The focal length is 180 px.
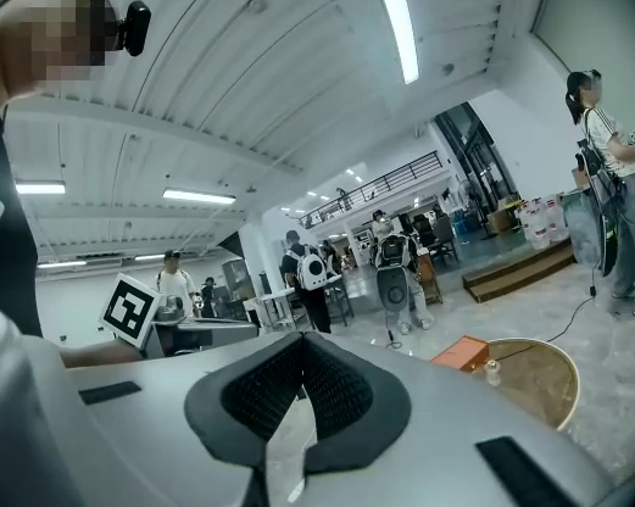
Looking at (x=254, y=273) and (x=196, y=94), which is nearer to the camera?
(x=196, y=94)

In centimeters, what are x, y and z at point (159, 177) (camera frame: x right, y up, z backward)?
(-222.9, 106.2, -193.3)

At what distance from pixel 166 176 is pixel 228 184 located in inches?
42.77

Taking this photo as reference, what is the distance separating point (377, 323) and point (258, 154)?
10.039 ft

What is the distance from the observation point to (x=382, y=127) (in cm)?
257.4

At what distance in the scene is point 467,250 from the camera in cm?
329.8

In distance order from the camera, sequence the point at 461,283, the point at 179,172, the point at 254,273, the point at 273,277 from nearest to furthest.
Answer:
the point at 179,172, the point at 461,283, the point at 273,277, the point at 254,273

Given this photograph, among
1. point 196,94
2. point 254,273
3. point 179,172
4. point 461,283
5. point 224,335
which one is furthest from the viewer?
point 254,273

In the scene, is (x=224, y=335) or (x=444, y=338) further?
(x=444, y=338)

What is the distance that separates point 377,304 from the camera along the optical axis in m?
3.12

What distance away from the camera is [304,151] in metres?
2.80

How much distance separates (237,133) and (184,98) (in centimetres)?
80.3

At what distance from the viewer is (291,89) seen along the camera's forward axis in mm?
1533

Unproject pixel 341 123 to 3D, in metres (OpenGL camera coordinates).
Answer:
(0.394, 1.932, -2.378)

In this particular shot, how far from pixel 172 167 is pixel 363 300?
366.4 cm

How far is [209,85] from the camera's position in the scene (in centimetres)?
112.0

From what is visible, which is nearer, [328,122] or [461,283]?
[328,122]

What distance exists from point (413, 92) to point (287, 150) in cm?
214.6

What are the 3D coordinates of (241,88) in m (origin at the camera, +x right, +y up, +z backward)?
(-0.708, 1.601, -1.300)

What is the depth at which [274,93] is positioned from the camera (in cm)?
150.6

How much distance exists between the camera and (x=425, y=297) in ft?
8.07

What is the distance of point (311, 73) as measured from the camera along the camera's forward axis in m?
1.40

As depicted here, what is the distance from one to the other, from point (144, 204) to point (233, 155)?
1.95 meters
